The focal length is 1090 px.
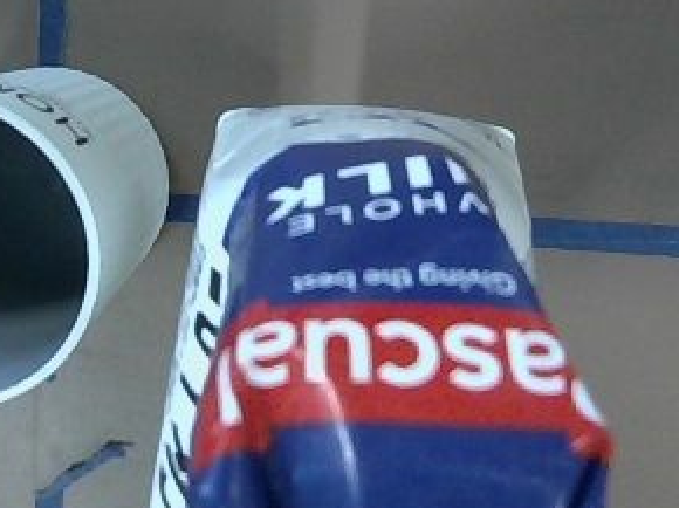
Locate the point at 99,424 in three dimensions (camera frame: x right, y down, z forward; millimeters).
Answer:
(-84, 60, 384)

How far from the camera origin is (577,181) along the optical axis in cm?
35.0

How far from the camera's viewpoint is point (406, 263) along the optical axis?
0.512ft

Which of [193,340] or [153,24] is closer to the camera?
[193,340]

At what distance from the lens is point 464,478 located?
133 mm

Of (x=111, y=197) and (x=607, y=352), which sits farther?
(x=607, y=352)

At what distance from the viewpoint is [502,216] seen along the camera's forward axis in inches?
8.64

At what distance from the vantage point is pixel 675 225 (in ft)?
1.153

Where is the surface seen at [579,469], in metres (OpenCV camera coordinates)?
(0.029, 0.026, 0.136)

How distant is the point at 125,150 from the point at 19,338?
0.207 ft

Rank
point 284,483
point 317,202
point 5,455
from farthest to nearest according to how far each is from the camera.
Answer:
1. point 5,455
2. point 317,202
3. point 284,483

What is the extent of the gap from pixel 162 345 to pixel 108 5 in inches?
4.60

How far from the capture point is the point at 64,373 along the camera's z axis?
0.381m

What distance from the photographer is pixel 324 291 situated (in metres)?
0.152

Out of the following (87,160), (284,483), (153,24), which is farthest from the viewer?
(153,24)

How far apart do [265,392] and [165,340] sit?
9.41 inches

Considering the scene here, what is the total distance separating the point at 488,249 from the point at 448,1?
7.64 inches

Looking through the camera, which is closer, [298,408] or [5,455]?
[298,408]

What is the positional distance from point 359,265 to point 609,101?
0.210m

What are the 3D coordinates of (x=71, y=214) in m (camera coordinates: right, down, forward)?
(-0.091, -0.013, 0.365)

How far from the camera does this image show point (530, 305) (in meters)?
0.154

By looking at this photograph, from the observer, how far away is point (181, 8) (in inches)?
13.61

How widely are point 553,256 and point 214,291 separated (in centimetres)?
18.2
